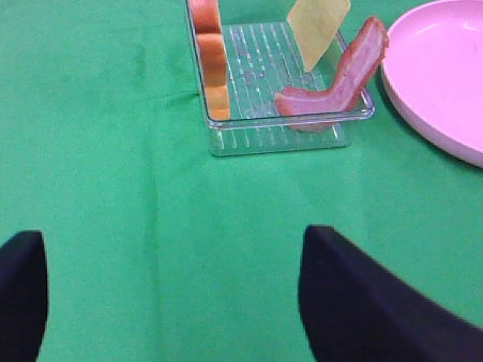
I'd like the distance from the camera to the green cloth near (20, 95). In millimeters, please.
495 mm
